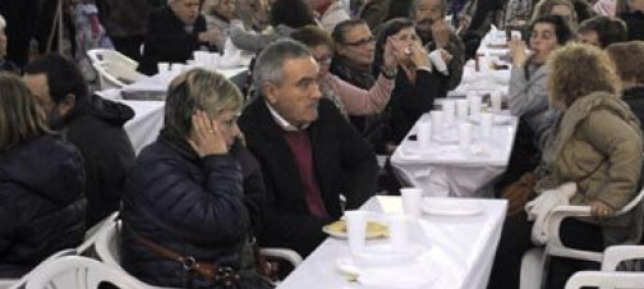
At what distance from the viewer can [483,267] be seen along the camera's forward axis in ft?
14.2

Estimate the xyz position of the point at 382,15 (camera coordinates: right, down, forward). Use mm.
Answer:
(434, -919, 10309)

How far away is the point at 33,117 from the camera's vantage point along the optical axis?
4362mm

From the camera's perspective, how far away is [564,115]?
18.7 ft

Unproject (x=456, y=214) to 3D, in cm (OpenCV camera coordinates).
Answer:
(44, 23, 472)

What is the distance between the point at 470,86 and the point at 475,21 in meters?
3.66

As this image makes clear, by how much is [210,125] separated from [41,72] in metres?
1.06

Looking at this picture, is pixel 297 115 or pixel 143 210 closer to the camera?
pixel 143 210

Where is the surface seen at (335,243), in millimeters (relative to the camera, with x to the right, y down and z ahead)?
(40, 296, 4306)

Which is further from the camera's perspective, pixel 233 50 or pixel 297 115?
pixel 233 50

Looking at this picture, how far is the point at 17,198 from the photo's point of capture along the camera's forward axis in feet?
14.0

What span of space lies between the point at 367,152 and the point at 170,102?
1.33 metres

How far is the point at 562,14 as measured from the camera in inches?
338

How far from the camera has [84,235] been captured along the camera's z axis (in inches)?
185

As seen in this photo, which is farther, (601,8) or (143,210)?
(601,8)

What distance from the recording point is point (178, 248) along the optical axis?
4189 mm

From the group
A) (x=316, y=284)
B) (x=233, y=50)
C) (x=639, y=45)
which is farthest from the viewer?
(x=233, y=50)

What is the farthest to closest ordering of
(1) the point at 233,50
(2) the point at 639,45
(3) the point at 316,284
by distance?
1. (1) the point at 233,50
2. (2) the point at 639,45
3. (3) the point at 316,284

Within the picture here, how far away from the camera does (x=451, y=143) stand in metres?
6.43

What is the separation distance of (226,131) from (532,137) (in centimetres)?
313

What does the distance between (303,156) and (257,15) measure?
5.55m

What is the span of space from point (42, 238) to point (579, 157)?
221 centimetres

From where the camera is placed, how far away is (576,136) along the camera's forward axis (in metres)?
5.55
